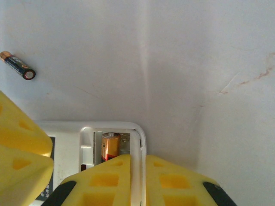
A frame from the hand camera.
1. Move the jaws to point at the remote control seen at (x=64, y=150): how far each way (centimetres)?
4 to the left / 1 up
